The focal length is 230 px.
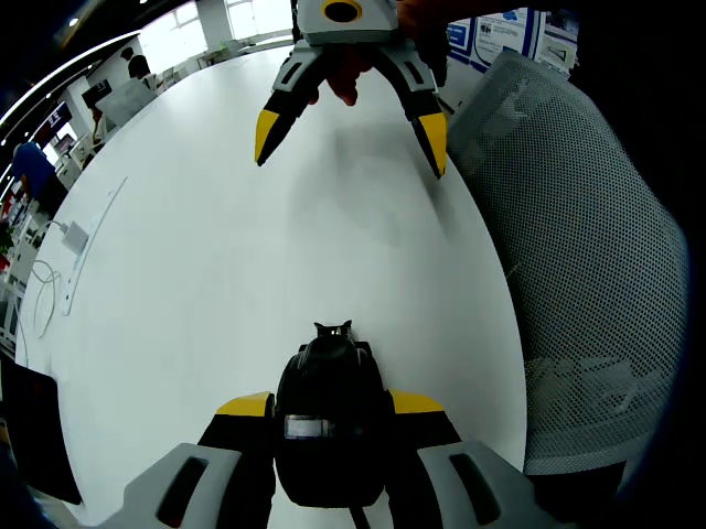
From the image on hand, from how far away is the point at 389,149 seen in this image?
26.3cm

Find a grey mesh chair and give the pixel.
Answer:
(585, 276)

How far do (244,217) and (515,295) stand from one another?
0.296m

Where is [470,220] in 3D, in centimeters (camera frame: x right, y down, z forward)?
(13.6, -6.0, 21.0)

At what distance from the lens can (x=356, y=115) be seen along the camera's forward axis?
0.311 metres

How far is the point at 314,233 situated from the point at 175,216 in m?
0.182

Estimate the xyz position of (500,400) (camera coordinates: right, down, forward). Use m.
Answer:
(0.129, 0.097, 0.136)

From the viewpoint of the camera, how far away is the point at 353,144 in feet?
0.880

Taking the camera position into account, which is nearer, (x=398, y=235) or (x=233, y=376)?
(x=233, y=376)

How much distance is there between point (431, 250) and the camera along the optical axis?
19.5 centimetres

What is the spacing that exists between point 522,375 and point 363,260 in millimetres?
175

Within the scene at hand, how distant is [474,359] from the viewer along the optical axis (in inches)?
6.02

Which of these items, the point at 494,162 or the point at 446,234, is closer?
the point at 446,234

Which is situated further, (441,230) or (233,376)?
(441,230)

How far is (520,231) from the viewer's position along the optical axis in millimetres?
200

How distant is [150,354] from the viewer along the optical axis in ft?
0.522

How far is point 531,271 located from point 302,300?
22.8 centimetres

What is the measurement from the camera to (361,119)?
304 mm
